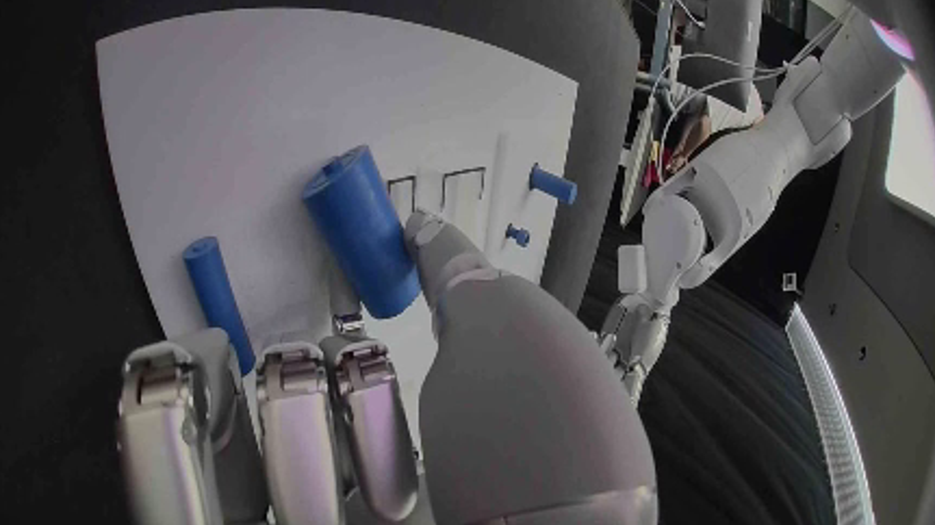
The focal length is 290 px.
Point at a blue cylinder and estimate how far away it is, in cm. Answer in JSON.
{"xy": [361, 233], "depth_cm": 11.9}
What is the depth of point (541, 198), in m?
0.303
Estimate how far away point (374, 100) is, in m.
0.131
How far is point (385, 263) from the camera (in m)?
0.126
